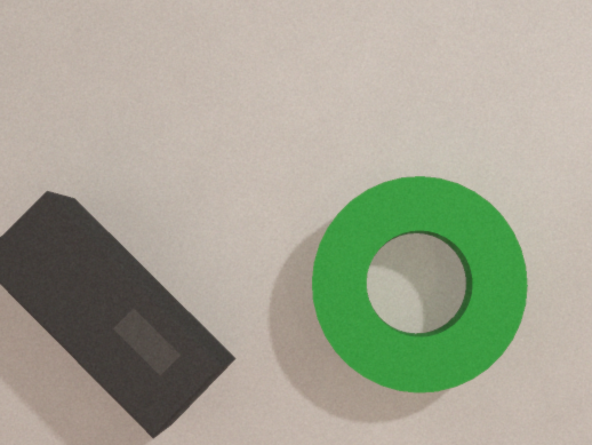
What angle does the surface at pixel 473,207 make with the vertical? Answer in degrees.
Approximately 90 degrees
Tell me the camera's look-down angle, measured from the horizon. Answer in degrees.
Approximately 84 degrees
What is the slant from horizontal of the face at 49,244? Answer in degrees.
Approximately 0 degrees
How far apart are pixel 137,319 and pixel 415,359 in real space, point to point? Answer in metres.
Approximately 0.083 metres
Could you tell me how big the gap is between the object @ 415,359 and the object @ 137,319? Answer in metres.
Approximately 0.030 metres
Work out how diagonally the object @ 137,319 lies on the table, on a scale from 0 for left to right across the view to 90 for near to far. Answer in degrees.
Approximately 44 degrees
